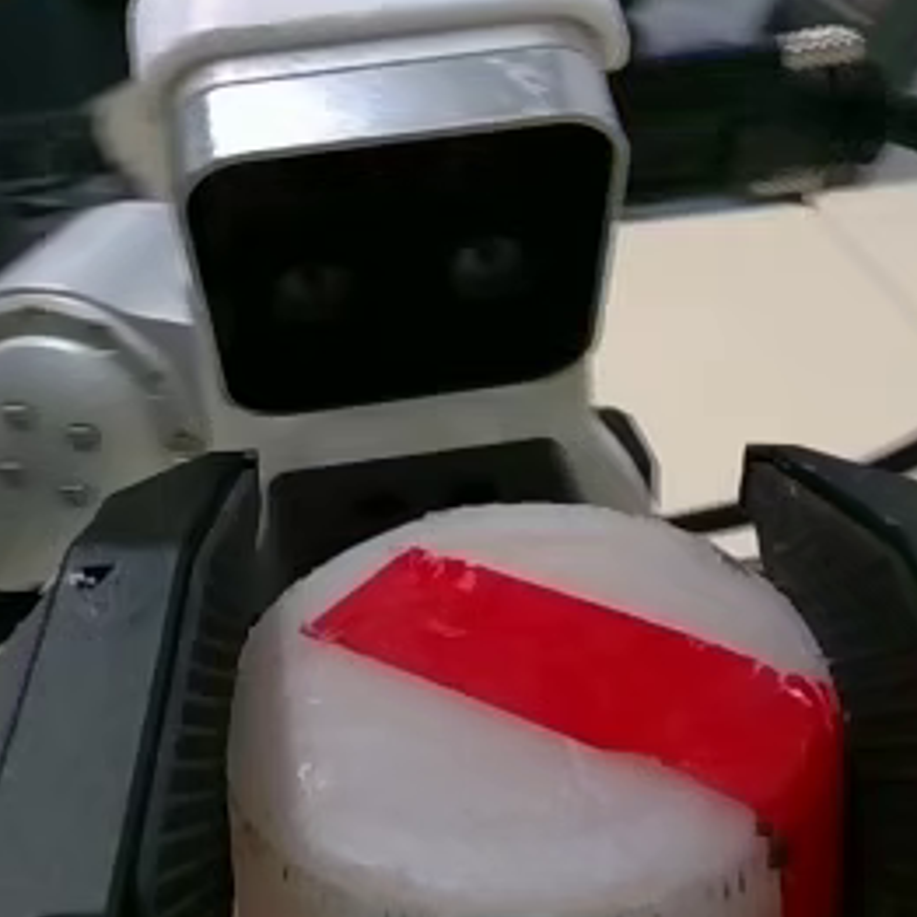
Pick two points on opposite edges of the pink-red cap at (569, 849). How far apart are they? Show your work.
True size ≈ 3.5 cm
Endpoints: (235, 860), (840, 841)
Size in pixels = √((840 − 235)² + (860 − 841)²) = 605 px
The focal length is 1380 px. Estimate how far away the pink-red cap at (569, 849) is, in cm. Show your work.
Depth = focal length × true size ÷ size in pixels = 1380 × 3.5 ÷ 605 = 8.0 cm
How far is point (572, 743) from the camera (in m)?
0.078
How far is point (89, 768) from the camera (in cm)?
6.6
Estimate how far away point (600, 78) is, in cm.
12.6
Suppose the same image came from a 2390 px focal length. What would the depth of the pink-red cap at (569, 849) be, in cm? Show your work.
Depth = focal length × true size ÷ size in pixels = 2390 × 3.5 ÷ 605 = 13.8 cm
